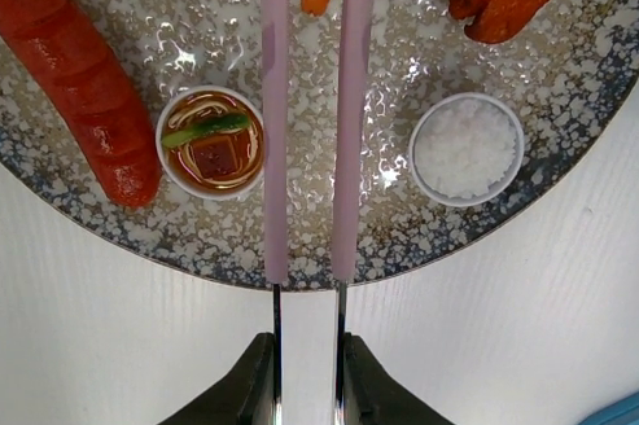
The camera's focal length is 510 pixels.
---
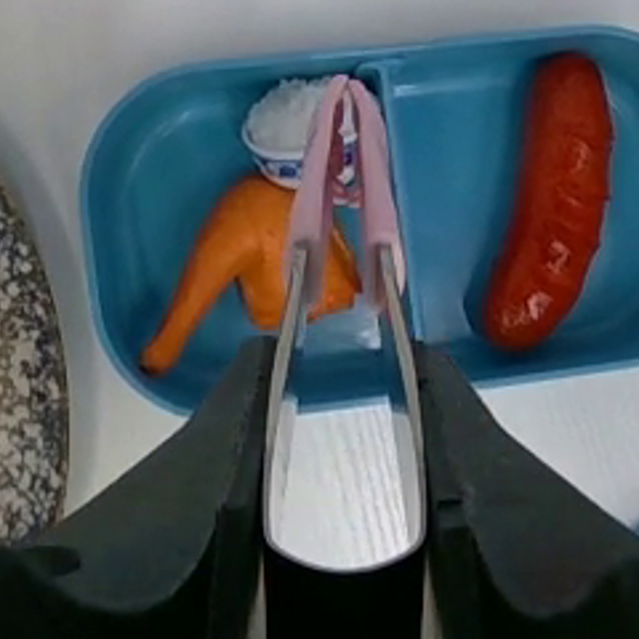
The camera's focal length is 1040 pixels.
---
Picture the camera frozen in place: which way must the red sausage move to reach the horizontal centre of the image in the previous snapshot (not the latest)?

Right.

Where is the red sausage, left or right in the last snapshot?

Right.

